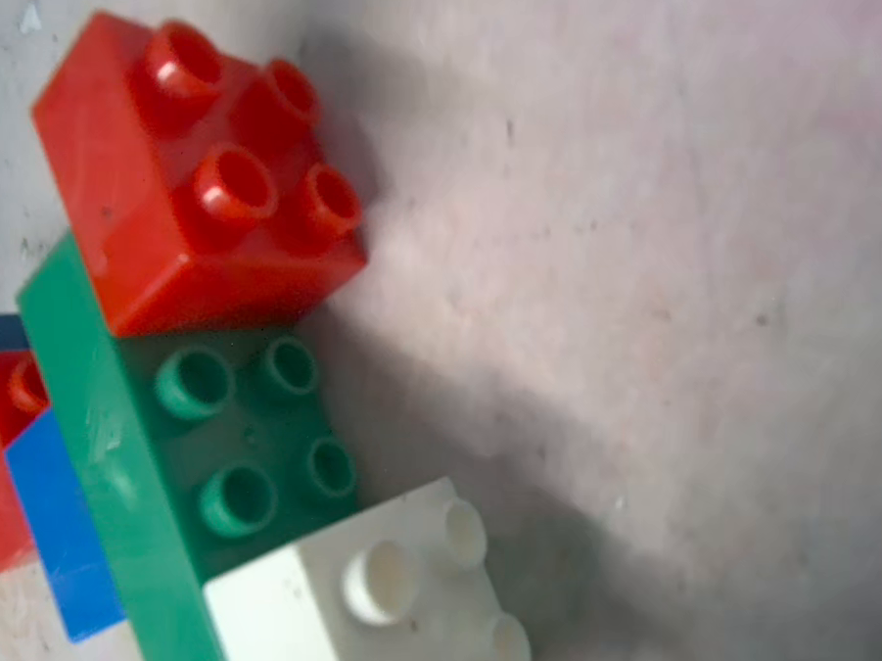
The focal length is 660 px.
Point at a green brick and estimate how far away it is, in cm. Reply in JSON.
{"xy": [183, 458], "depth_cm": 8.5}
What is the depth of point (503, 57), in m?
0.087
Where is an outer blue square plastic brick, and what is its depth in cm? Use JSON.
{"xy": [46, 478], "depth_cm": 10.6}
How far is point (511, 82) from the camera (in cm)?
8.7
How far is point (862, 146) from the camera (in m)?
0.068
